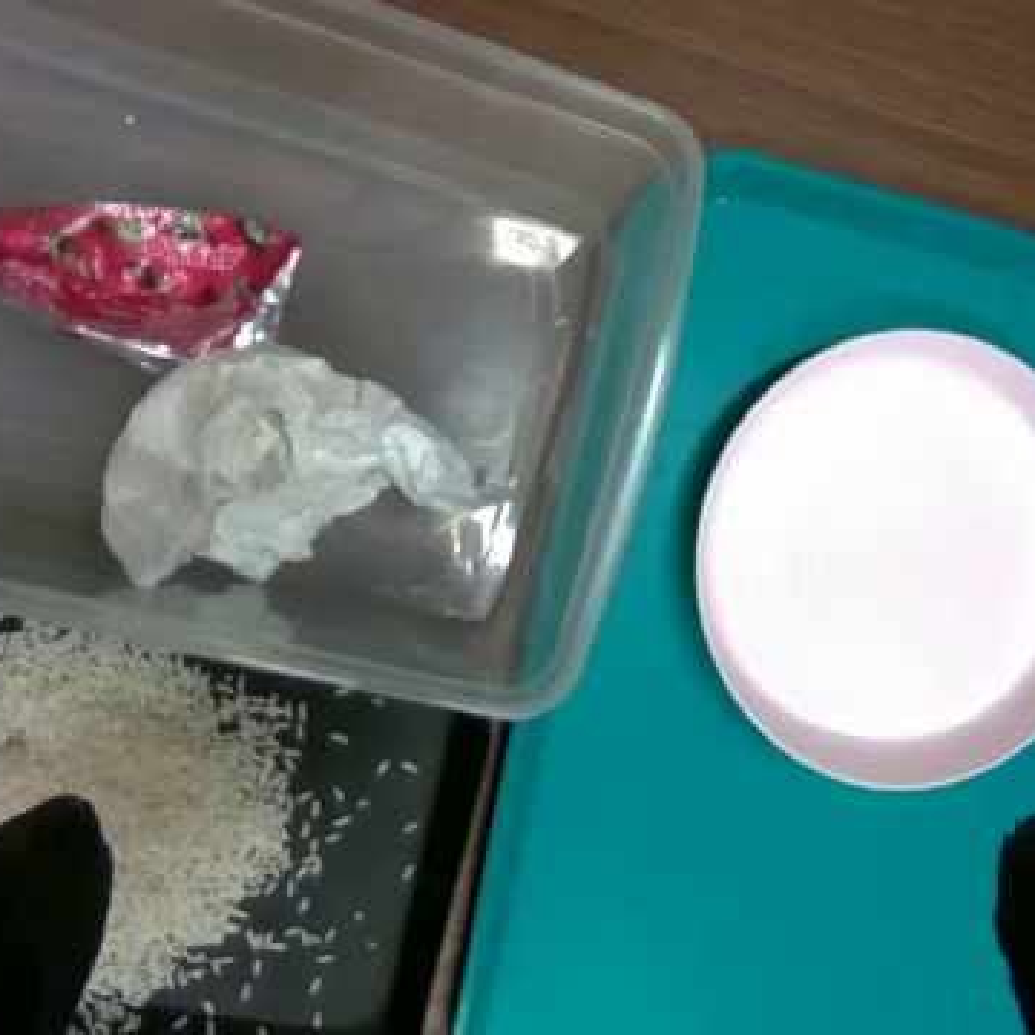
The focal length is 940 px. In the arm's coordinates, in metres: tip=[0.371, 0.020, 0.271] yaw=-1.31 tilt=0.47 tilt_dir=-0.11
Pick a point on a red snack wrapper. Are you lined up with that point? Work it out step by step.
Red snack wrapper: pixel (162, 283)
Where the gripper would land: (428, 593)
Error right in the picture ≈ -0.094 m
Error up in the picture ≈ 0.112 m
Picture right, in the arm's axes = (cos(yaw), sin(yaw)) = (cos(-1.31), sin(-1.31)) = (0.258, -0.966)
Picture up, in the arm's axes = (-sin(yaw), cos(yaw)) = (0.966, 0.258)
Move = error right · picture right + error up · picture up = -0.094 · (0.258, -0.966) + 0.112 · (0.966, 0.258) = (0.084, 0.120) m
Goal = tip + move = (0.371, 0.020) + (0.084, 0.120) = (0.455, 0.140) m
Distance to move = √(0.084² + 0.120²) = 0.146 m
Lined up (within 0.02 m)? 0.146 ≥ 0.02, so no
